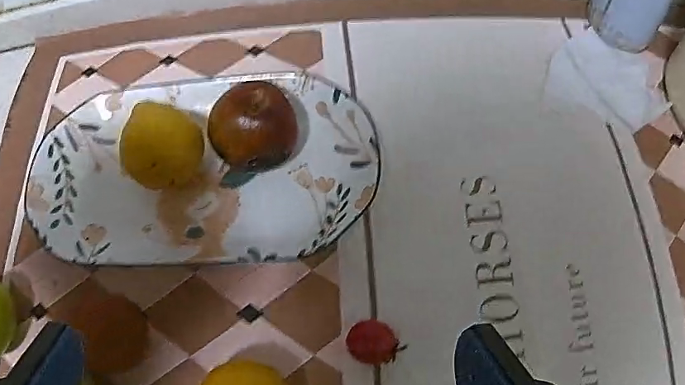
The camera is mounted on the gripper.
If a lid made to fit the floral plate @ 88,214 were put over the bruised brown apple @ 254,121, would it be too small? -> no
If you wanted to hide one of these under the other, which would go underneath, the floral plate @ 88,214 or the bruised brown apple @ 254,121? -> the bruised brown apple
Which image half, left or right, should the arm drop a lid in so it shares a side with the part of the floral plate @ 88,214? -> left
